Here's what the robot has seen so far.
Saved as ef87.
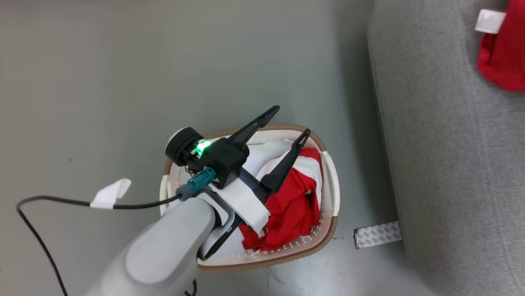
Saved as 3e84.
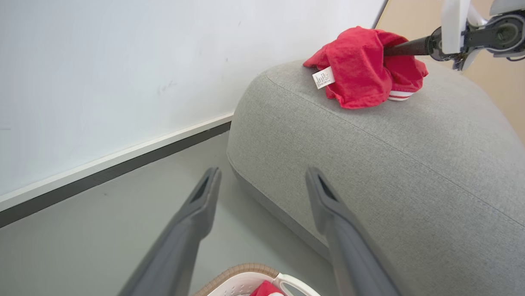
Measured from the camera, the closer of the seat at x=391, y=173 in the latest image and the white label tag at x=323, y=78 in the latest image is the seat.
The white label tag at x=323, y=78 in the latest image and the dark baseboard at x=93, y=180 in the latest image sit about 54.2 cm from each other.
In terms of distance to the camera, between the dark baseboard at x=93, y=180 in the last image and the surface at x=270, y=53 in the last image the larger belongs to the surface at x=270, y=53 in the last image.
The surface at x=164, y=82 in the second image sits 49.2 cm from the camera.
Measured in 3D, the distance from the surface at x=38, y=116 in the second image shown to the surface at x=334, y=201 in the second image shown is 48.9 cm.
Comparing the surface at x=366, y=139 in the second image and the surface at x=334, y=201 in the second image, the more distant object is the surface at x=366, y=139 in the second image.
